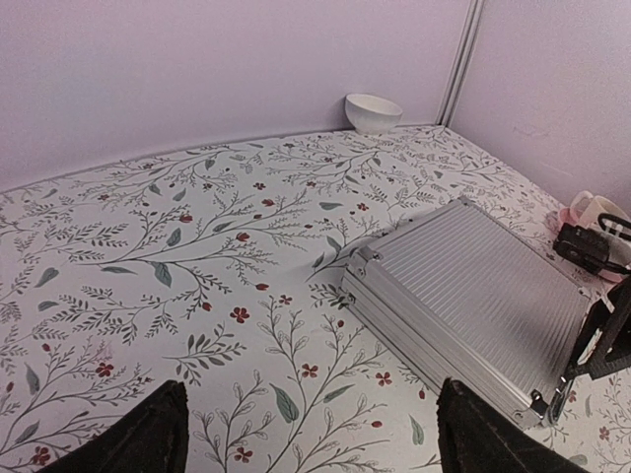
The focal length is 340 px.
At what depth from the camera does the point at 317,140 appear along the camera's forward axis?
1.963 feet

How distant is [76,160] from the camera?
430mm

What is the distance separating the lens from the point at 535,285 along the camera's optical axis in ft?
0.93

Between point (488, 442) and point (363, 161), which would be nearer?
point (488, 442)

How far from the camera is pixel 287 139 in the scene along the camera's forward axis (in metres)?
0.58

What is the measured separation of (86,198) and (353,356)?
37.7 cm

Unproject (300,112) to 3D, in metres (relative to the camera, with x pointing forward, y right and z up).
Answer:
(0.627, -0.024, 0.233)

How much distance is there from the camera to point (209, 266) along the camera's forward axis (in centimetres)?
32.5

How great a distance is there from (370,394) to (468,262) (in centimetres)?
15.2

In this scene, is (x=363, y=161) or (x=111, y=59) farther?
(x=363, y=161)

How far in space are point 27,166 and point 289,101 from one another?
1.551 feet

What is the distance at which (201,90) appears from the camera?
49.1cm

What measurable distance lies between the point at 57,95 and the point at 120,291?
1.047ft

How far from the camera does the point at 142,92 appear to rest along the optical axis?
435mm

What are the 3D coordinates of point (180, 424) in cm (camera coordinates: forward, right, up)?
(8.6, -4.0, -5.9)

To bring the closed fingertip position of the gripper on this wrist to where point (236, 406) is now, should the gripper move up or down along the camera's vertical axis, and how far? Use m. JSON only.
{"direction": "down", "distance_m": 0.077}

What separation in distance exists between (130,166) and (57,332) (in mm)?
290

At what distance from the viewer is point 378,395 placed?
0.803 feet

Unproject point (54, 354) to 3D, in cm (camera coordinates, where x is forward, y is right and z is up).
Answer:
(21.3, -21.7, -10.3)

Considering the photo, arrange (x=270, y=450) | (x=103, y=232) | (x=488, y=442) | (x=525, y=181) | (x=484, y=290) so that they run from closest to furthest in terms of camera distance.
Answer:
(x=488, y=442) → (x=270, y=450) → (x=484, y=290) → (x=103, y=232) → (x=525, y=181)

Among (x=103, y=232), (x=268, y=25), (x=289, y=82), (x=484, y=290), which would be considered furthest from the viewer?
(x=289, y=82)

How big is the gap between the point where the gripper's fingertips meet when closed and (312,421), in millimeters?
155

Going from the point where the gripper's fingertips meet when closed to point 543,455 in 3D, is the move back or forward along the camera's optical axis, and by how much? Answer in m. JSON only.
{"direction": "back", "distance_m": 0.045}

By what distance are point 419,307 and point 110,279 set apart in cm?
28.3

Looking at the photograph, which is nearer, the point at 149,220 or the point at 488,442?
the point at 488,442

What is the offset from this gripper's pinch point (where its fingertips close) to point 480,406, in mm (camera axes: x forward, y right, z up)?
(-21, 44, 6)

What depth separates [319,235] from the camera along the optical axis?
0.39m
